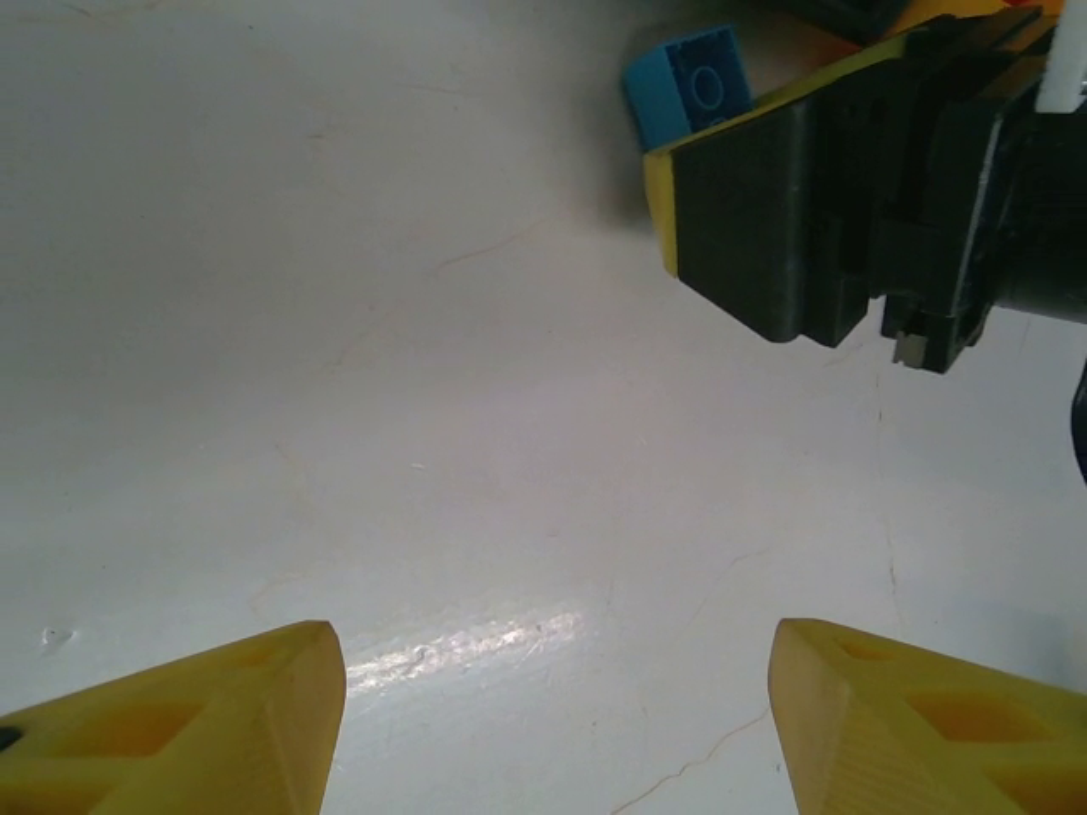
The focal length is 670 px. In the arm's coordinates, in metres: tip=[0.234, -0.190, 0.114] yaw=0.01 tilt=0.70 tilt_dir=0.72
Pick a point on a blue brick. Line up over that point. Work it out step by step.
Blue brick: pixel (688, 85)
Spot straight below the gripper: (354, 535)
Offset right in the picture ≈ 0.099 m
Offset up in the picture ≈ 0.132 m
Picture right, in the arm's axes = (cos(yaw), sin(yaw)) = (cos(0.01), sin(0.01)) = (1.000, 0.010)
Picture up, in the arm's axes = (-sin(yaw), cos(yaw)) = (-0.010, 1.000)
Move = offset right × picture right + offset up × picture up = 0.099 × (1.000, 0.010) + 0.132 × (-0.010, 1.000) = (0.098, 0.133) m
Goal = tip + move = (0.234, -0.190) + (0.098, 0.133) = (0.332, -0.057) m
Distance to move = √(0.098² + 0.133²) = 0.165 m
Lined up to begin with (within 0.02 m)? 0.165 ≥ 0.02, so no
